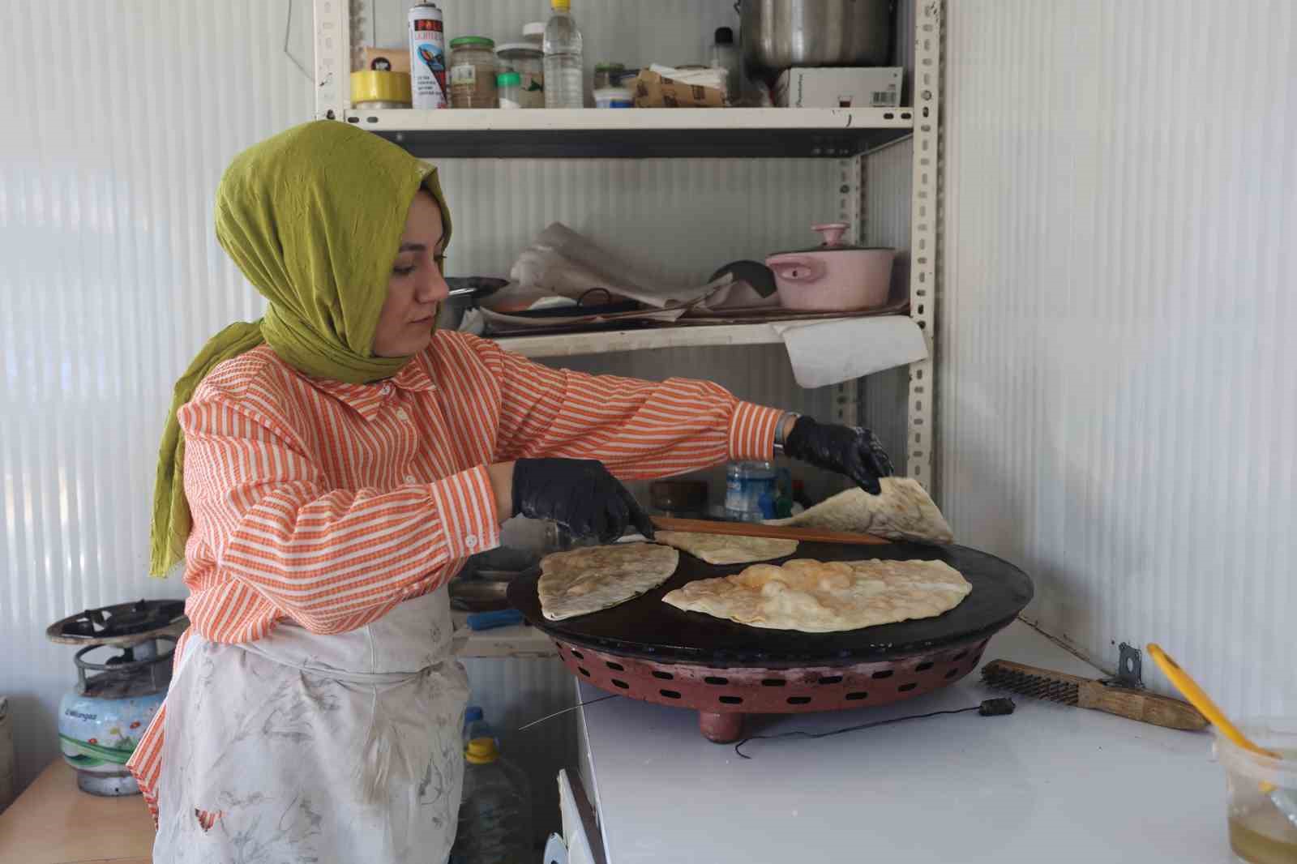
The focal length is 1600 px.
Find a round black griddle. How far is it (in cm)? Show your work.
Position in the image: (789, 648)
Edge pixels: (528, 620), (1030, 597)
Span in pixels = sqrt((1030 - 528)^2 + (620 - 597)^2) = 503 px
Physical span: about 54.2 cm
Distance = focal length * physical span / span in pixels = 1600 * 54.2 / 503 = 172.4 cm
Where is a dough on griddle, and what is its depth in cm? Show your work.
Position in the image: (827, 594)
Edge pixels: (663, 600), (972, 587)
Span in pixels = sqrt((972 - 663)^2 + (600 - 587)^2) = 309 px
Physical span: about 35.5 cm
Distance = focal length * physical span / span in pixels = 1600 * 35.5 / 309 = 183.8 cm
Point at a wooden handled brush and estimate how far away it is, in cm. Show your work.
Position in the image: (1091, 695)
Edge pixels: (982, 669), (1205, 720)
Span in pixels = sqrt((1205 - 982)^2 + (720 - 669)^2) = 229 px
Physical span: about 25.9 cm
Distance = focal length * physical span / span in pixels = 1600 * 25.9 / 229 = 181.0 cm
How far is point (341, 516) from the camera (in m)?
1.661
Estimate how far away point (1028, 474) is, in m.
2.117
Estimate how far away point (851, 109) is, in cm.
237.8
